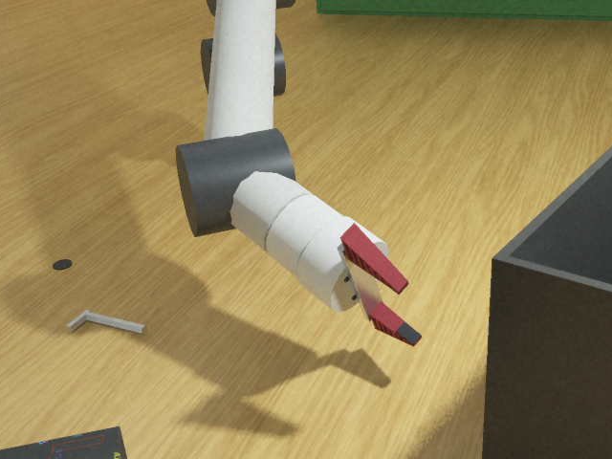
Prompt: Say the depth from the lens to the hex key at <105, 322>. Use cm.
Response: Maybe 74.5 centimetres.

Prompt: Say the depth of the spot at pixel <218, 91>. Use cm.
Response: Maybe 68.5 centimetres.

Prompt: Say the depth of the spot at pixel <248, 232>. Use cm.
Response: Maybe 62.1 centimetres.

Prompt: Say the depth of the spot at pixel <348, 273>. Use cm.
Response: Maybe 56.0 centimetres.

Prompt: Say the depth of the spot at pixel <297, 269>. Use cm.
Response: Maybe 58.5 centimetres.

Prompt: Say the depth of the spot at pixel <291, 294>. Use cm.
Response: Maybe 77.9 centimetres.

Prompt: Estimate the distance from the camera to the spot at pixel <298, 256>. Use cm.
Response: The spot at pixel <298, 256> sits about 58.4 centimetres away.

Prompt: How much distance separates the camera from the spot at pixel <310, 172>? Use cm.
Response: It's 105.9 centimetres away.

